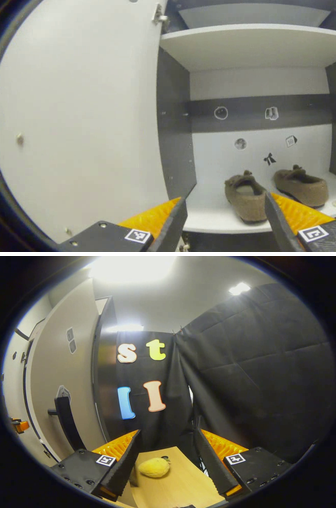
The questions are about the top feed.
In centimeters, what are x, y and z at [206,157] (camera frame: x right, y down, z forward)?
(12.5, 12.4, 53.2)

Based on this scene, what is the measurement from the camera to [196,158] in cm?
54.2

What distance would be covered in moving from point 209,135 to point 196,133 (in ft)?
0.15

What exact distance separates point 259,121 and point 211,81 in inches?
8.62

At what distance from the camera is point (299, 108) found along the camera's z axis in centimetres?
38.6

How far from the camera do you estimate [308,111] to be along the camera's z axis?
373mm

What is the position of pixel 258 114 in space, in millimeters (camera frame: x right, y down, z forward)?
(282, -41, 448)

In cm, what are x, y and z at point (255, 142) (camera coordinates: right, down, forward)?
(27.5, 6.6, 46.1)

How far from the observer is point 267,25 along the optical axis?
0.20 m

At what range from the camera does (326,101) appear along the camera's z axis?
1.108 ft

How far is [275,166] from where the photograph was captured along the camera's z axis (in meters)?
0.43

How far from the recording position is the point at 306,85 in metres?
0.36

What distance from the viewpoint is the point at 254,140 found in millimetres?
462

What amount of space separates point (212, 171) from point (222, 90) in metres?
0.32

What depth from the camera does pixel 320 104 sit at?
0.35 meters

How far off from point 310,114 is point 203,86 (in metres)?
0.38

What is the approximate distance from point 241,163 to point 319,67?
47.0 centimetres

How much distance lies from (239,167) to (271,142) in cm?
14.4
